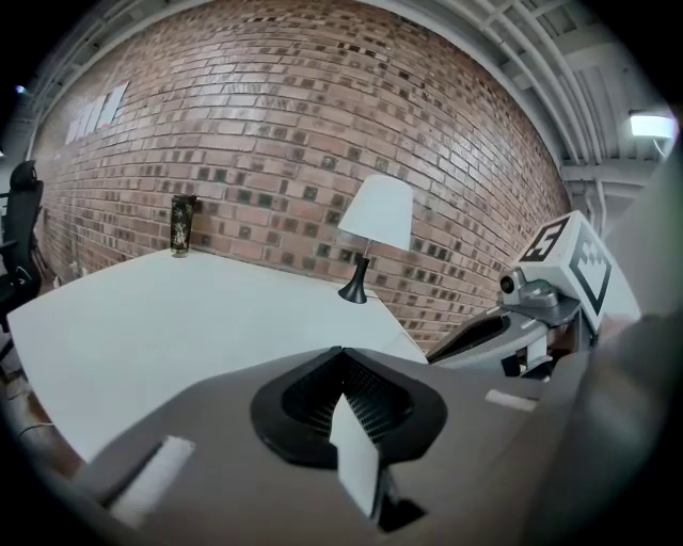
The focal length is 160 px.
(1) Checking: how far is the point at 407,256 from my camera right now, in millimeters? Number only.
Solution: 637
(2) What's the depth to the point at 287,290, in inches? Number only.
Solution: 17.4
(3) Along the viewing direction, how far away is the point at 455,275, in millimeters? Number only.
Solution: 711
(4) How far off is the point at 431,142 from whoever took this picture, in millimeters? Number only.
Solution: 516
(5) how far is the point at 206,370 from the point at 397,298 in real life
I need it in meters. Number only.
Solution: 0.680
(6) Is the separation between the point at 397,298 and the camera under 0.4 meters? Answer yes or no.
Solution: No
